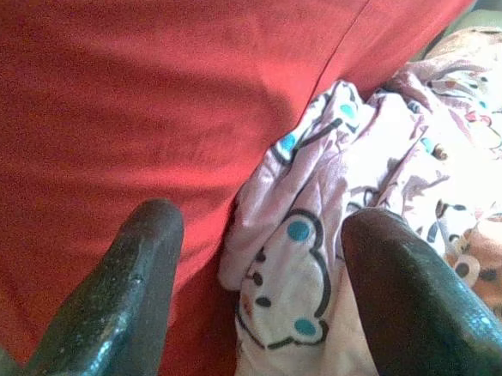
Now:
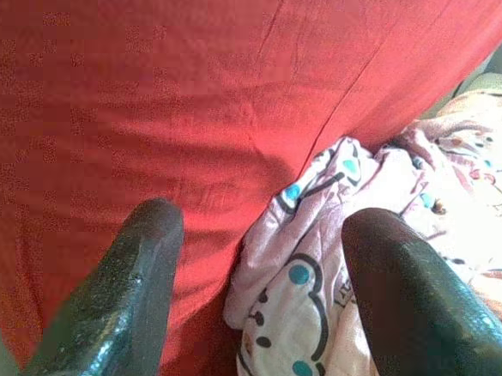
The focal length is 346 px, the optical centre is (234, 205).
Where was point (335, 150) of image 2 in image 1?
[330, 95]
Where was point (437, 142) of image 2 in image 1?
[429, 85]
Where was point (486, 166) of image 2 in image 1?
[482, 107]
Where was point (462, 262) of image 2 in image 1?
[463, 208]
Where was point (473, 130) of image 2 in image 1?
[466, 71]
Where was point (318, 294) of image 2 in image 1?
[319, 249]
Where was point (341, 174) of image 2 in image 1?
[339, 120]
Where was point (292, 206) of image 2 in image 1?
[287, 158]
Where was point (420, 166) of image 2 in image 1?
[416, 110]
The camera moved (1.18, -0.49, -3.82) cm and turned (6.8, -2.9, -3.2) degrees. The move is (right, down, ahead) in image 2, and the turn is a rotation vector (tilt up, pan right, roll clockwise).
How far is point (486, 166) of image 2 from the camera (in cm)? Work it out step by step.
In image 1: (482, 107)
Lens distortion: too large to triangulate
Depth by eye ≈ 72.0 cm
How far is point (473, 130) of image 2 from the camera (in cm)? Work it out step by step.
In image 1: (466, 71)
Lens distortion: too large to triangulate
Depth by eye ≈ 82.8 cm
